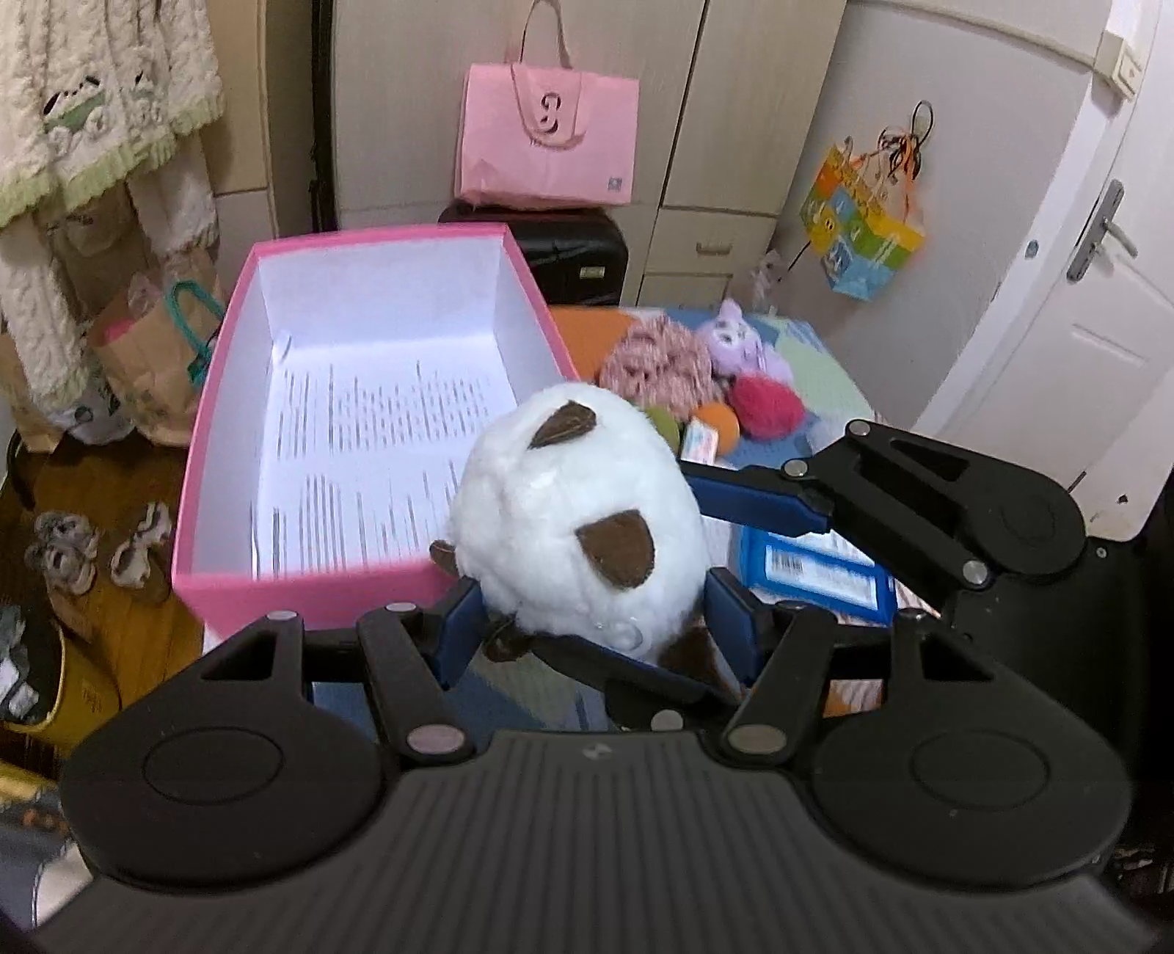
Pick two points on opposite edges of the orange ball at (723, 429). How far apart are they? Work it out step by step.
True size: about 3.9 cm
Edge pixels: (706, 403), (735, 446)
Apparent size = sqrt((735 - 706)^2 + (446 - 403)^2) = 52 px
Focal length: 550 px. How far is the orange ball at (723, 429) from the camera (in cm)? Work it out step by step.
Depth = focal length * true size / apparent size = 550 * 3.9 / 52 = 41.2 cm
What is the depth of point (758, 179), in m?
1.17
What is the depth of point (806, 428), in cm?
47.4
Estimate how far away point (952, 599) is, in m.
0.12
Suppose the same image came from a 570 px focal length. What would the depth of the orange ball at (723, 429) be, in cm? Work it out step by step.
Depth = focal length * true size / apparent size = 570 * 3.9 / 52 = 42.8 cm
